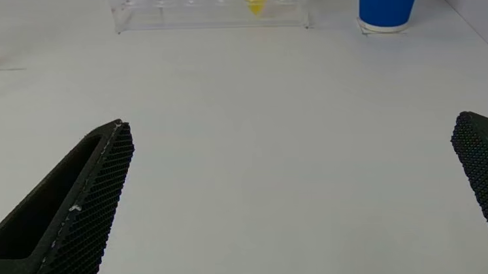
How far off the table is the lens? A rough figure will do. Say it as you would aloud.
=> eight inches
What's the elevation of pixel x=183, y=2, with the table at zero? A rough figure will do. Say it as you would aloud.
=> one inch
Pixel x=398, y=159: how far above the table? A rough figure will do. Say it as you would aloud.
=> zero inches
